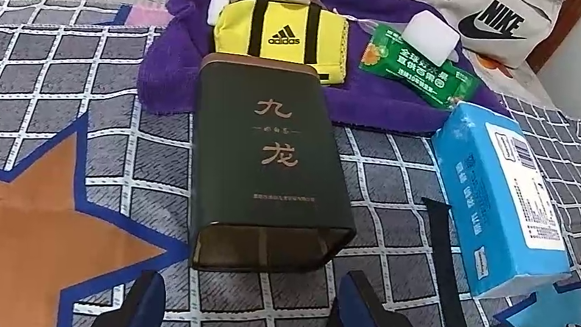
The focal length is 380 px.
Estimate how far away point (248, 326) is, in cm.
20.0
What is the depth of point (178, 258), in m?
0.211
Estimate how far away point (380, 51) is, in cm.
34.4
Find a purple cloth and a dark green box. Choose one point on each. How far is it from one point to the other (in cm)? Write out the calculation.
Purple cloth: pixel (367, 101), depth: about 28.0 cm
Dark green box: pixel (269, 201), depth: about 17.5 cm
Offset in the image plane: about 11.0 cm
Depth offset = 28.0 - 17.5 = 10.5 cm
Distance = sqrt(offset in the image plane^2 + depth offset^2) = sqrt(11.0^2 + 10.5^2) = 15.2 cm
